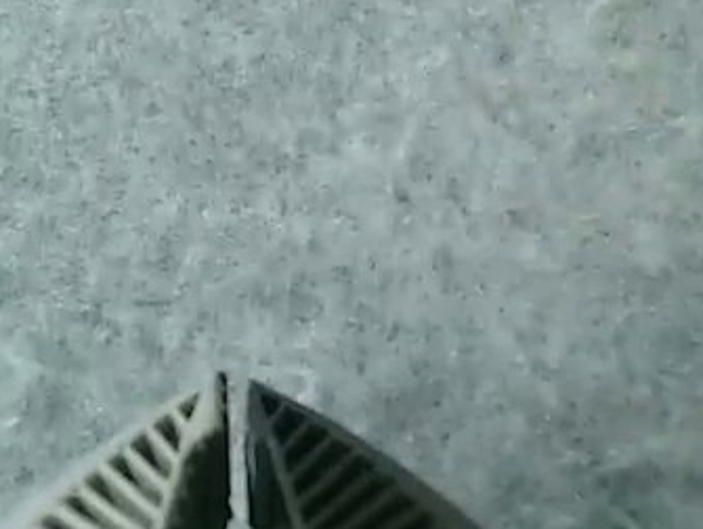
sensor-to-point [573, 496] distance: 6.7 inches
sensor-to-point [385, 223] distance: 7.7 inches
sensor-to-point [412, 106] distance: 8.1 inches
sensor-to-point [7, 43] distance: 8.4 inches
